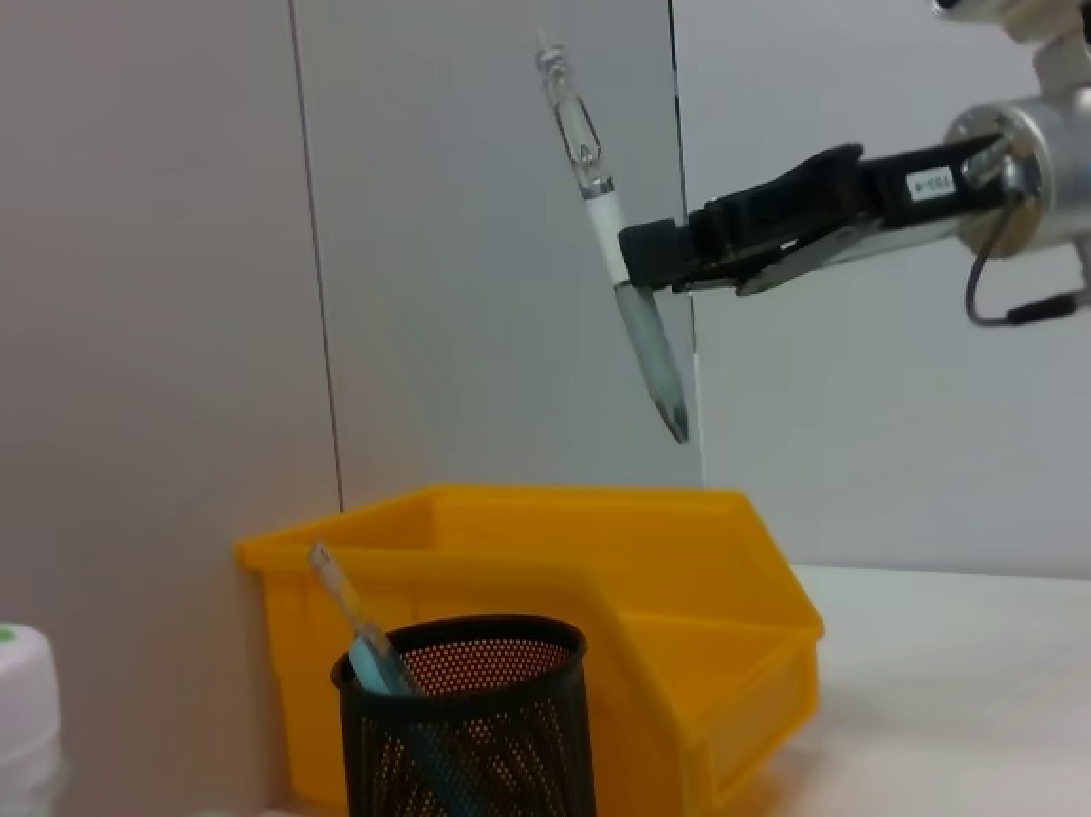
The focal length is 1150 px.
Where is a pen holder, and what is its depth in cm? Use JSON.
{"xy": [496, 740], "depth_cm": 34.5}
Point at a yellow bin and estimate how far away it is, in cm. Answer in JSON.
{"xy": [697, 618], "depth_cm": 53.9}
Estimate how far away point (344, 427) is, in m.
0.570
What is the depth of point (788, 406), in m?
0.872
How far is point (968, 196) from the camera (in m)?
0.420
